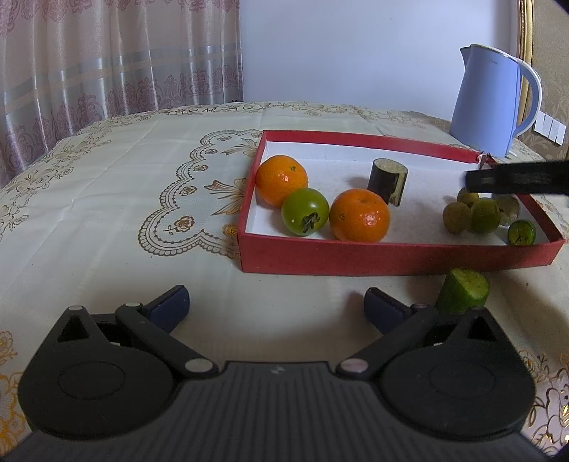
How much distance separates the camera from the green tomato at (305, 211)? 17.8cm.
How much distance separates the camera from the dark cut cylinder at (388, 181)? 21.6cm.
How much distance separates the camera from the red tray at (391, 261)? 15.5cm.
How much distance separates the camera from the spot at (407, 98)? 95.4cm.
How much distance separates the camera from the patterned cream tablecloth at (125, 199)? 24.2cm.
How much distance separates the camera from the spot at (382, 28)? 80.4cm.
